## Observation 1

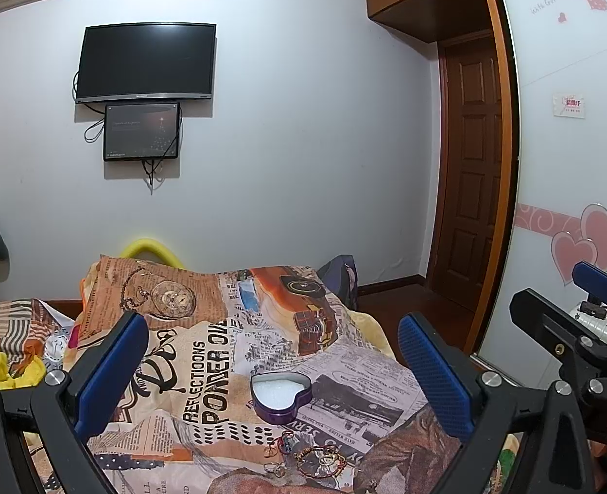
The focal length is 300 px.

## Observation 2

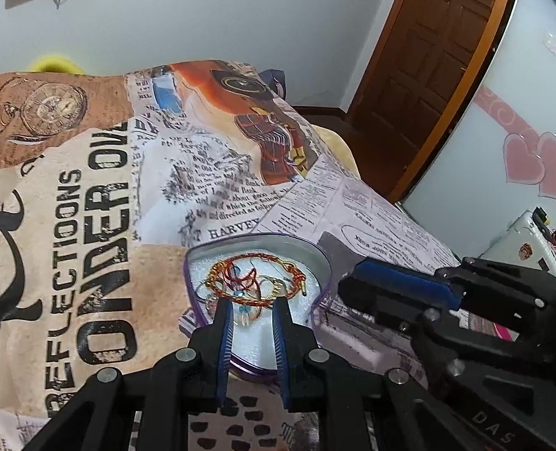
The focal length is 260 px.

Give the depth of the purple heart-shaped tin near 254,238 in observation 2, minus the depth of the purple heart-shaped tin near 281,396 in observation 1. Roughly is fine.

-10 inches.

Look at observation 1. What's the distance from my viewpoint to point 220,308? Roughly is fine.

31 inches.

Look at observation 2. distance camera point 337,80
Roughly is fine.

71 inches.

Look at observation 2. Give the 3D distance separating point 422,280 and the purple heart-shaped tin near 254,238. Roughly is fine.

5 inches.

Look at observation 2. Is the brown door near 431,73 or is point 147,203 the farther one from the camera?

The brown door near 431,73.

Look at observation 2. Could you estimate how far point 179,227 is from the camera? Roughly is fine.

7 inches.

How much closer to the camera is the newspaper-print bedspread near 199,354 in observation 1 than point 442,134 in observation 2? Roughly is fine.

16 inches.

